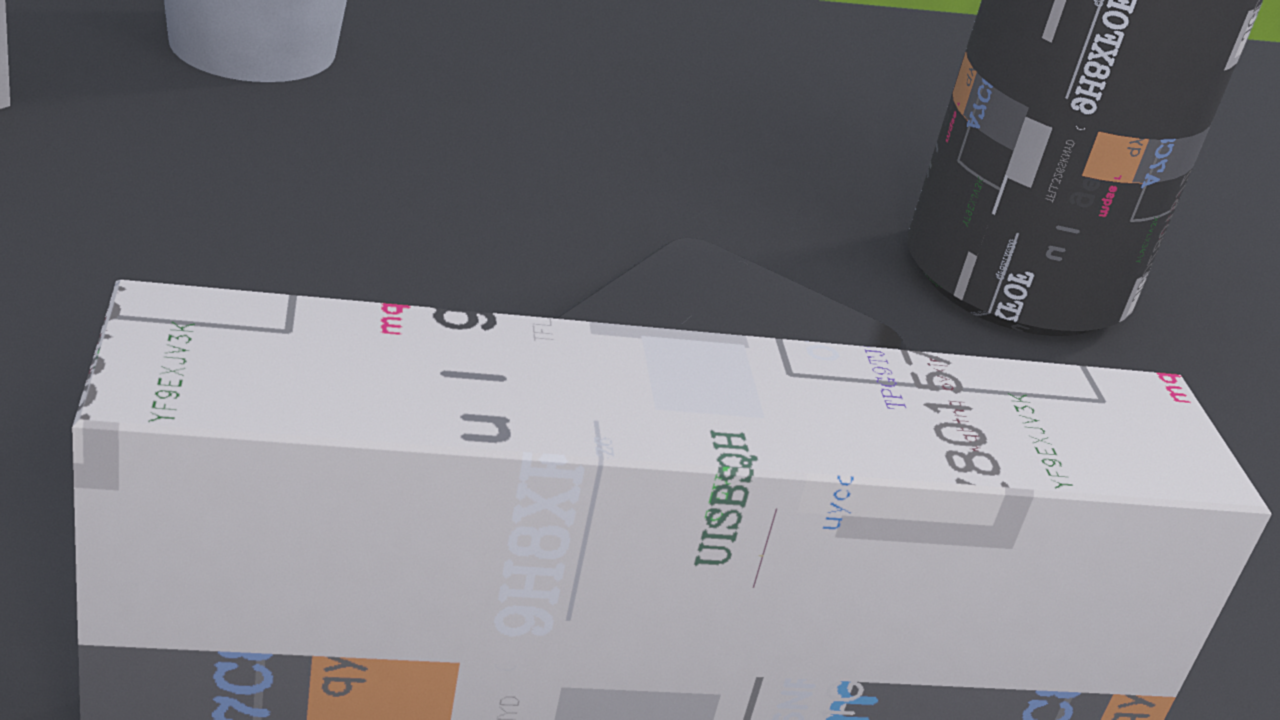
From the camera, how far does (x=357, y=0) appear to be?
22.69 inches

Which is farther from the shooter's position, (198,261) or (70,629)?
(198,261)

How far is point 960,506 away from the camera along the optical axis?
0.24 meters

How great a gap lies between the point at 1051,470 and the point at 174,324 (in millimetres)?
137

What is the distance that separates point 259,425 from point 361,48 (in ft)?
1.13

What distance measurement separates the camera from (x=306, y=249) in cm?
43.3

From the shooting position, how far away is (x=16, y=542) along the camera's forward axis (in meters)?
0.32

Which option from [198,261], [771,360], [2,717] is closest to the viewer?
[771,360]

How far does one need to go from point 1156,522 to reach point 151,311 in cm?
15.9

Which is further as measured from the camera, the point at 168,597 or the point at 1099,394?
the point at 1099,394

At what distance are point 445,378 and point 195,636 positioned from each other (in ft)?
0.18

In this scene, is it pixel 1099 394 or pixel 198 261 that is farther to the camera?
pixel 198 261

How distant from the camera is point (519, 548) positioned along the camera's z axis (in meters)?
0.24

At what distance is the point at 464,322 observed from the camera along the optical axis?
254 mm

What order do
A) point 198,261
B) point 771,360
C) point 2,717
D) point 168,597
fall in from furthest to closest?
point 198,261 > point 2,717 > point 771,360 > point 168,597

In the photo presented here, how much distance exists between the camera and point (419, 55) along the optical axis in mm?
547

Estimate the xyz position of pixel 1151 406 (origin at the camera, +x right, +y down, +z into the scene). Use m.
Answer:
(0.087, 0.008, 0.270)

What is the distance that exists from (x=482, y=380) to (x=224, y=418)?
0.04m

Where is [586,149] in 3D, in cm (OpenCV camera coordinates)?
(-1.7, -6.8, 51.2)

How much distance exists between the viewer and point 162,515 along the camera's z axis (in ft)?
0.75

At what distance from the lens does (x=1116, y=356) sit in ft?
1.52

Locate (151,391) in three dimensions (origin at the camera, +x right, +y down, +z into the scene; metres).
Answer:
(-0.069, 0.004, 0.225)

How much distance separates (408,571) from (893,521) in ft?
0.24
